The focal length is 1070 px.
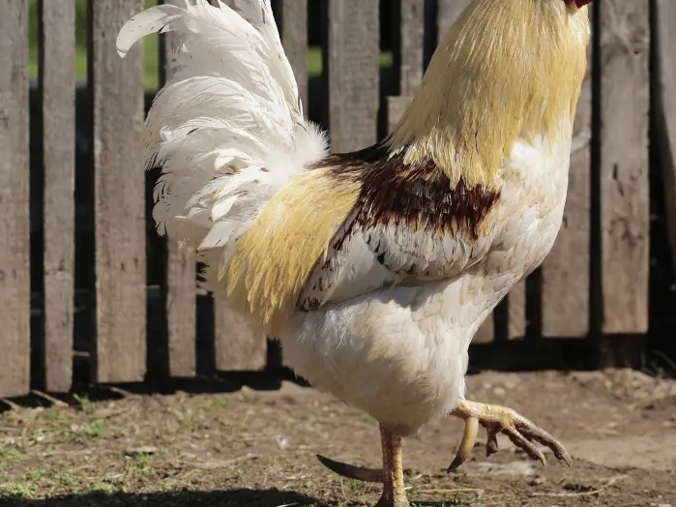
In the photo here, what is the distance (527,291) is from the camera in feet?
21.2

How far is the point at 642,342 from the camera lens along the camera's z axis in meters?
6.38

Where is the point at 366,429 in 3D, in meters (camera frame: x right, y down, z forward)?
(0.15, 0.91, 5.62)

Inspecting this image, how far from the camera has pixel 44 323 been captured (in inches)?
214

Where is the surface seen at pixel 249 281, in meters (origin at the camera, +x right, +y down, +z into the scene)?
(-0.33, 0.10, 4.00)

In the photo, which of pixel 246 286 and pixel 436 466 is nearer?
pixel 246 286

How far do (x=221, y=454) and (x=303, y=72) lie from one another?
194cm

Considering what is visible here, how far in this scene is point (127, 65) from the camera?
530 cm

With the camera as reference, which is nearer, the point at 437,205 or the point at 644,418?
the point at 437,205

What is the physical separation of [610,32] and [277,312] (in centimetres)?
285

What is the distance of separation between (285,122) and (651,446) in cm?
259

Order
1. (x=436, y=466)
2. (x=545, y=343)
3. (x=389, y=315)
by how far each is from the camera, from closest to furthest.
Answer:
(x=389, y=315)
(x=436, y=466)
(x=545, y=343)

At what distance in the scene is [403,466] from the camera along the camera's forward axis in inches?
198

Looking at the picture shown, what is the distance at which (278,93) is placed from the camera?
13.6ft

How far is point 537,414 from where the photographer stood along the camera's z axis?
5823mm

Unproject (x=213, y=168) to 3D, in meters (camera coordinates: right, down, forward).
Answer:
(-0.46, -0.31, 3.96)

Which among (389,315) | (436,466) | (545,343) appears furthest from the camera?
(545,343)

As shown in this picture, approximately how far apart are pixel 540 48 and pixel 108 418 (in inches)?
118

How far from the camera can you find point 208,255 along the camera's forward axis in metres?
4.12

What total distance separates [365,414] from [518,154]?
2.36 metres

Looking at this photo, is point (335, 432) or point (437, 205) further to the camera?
point (335, 432)

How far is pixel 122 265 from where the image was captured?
5463mm

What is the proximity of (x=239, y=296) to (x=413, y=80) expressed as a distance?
2025 mm
